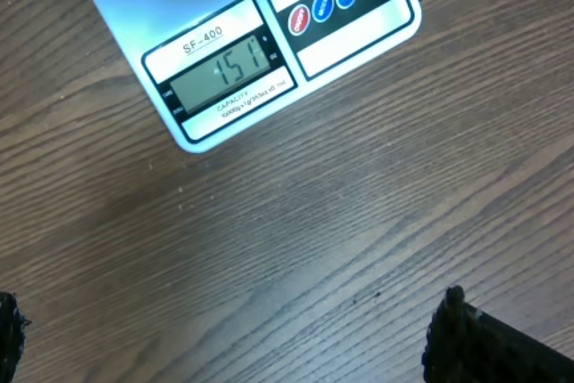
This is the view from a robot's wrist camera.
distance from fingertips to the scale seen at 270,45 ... 7in.
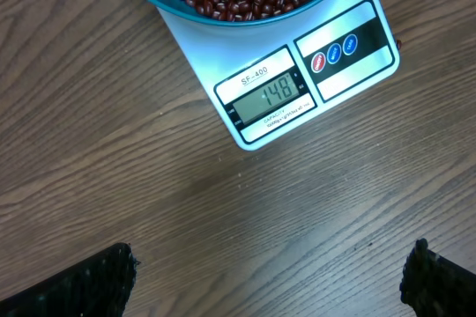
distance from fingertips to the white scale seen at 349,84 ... 7in.
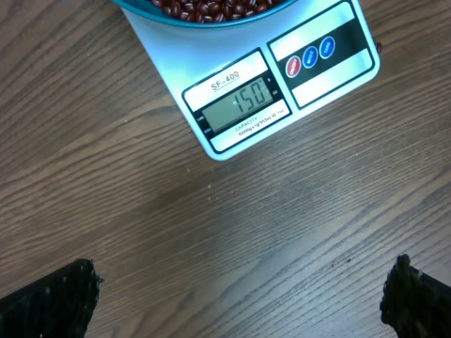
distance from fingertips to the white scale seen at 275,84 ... 7in.
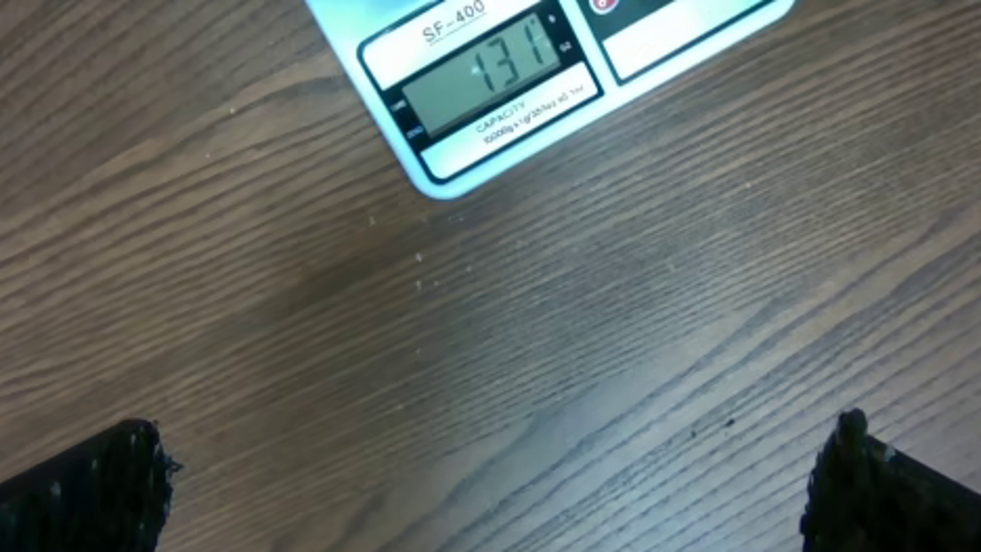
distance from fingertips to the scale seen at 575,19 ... 7in.
